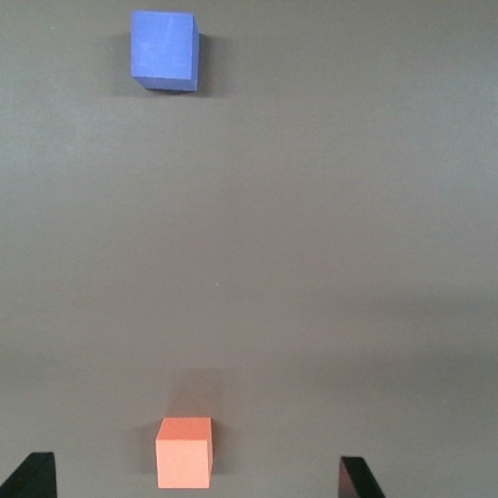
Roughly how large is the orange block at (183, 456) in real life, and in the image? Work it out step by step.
Actual size ≈ 8.2 cm
Edge pixels: (183, 417), (183, 488)
Size in pixels = 488 − 417 = 71 px
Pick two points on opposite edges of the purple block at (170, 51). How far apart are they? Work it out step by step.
Actual size ≈ 6.8 cm
Edge pixels: (129, 50), (198, 52)
Size in pixels = √((198 − 129)² + (52 − 50)²) = 69 px
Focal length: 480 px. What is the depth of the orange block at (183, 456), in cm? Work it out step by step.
Depth = focal length × actual size ÷ size in pixels = 480 × 8.2 ÷ 71 = 55.4 cm
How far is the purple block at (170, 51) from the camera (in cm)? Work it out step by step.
Depth = focal length × actual size ÷ size in pixels = 480 × 6.8 ÷ 69 = 47.3 cm
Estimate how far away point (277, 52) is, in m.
0.518
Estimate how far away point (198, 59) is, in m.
0.519
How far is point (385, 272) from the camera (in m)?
0.564
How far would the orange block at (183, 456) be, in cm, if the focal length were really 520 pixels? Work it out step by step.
Depth = focal length × actual size ÷ size in pixels = 520 × 8.2 ÷ 71 = 60.1 cm
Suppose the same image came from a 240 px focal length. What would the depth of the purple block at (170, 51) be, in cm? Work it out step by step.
Depth = focal length × actual size ÷ size in pixels = 240 × 6.8 ÷ 69 = 23.7 cm
